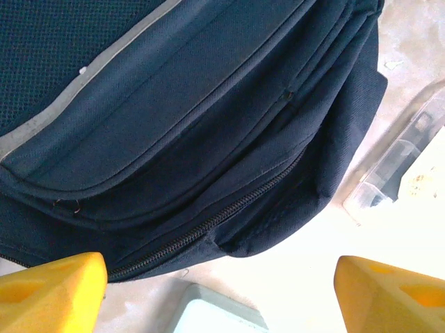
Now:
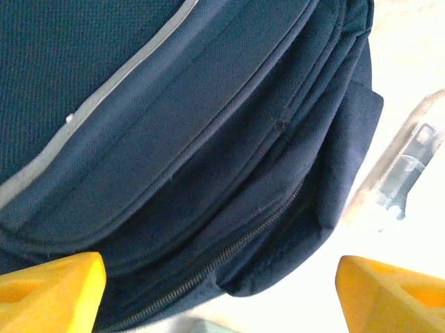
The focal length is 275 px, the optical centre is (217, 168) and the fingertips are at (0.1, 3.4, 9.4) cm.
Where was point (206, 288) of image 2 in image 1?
[205, 246]
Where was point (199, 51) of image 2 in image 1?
[213, 17]
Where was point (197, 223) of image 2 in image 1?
[200, 184]
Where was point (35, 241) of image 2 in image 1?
[43, 188]
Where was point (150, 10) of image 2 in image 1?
out of view
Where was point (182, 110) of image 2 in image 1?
[194, 71]
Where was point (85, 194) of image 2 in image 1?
[96, 144]
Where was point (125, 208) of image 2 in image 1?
[132, 162]
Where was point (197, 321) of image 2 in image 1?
[190, 283]
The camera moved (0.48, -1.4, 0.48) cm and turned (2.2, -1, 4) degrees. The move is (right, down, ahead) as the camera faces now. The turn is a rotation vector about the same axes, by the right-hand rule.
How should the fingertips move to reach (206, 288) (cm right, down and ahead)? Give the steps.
Match in image 1: (205, 246)
Lens distortion: small
Without the rotation = (205, 246) rotated by (-2.2, 1, -4) degrees = (216, 258)
Shift in y = 258 - 288 = -30 px
Pixels from centre = 258 - 168 = 90 px
Depth = (focal length * move down - pixels from centre * move ahead) / shift = (275 * (-1.4) - 90 * 0.48) / (-30) = (-385 - 43.2) / (-30) = -428.2 / (-30) = 14.3 cm
Right of the camera = (x - centre x) * depth / focal length = (206 - 217) * 14.3 / 275 = -0.6 cm
Down from the camera = (y - centre y) * depth / focal length = (288 - 168) * 14.3 / 275 = 6.2 cm
Offset = (right, down, depth) - fingertips = (-0.6, 6.2, 14.3) - (0.1, 3.4, 9.4) = (-0.7, 2.8, 4.9) cm
Is that point where the fingertips would close? no
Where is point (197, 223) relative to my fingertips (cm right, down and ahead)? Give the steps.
Match in image 1: (200, 184)
Lens distortion: small
Without the rotation = (200, 184) rotated by (-2.2, 1, -4) degrees = (206, 196)
Shift in y = 196 - 223 = -27 px
Pixels from centre = 196 - 168 = 28 px
Depth = (focal length * move down - pixels from centre * move ahead) / shift = (275 * (-1.4) - 28 * 0.48) / (-27) = (-385 - 13.44) / (-27) = -398.44 / (-27) = 14.8 cm
Right of the camera = (x - centre x) * depth / focal length = (197 - 217) * 14.8 / 275 = -1.1 cm
Down from the camera = (y - centre y) * depth / focal length = (223 - 168) * 14.8 / 275 = 3.0 cm
Offset = (right, down, depth) - fingertips = (-1.1, 3.0, 14.8) - (0.1, 3.4, 9.4) = (-1.2, -0.4, 5.4) cm
Is that point where the fingertips would close? no
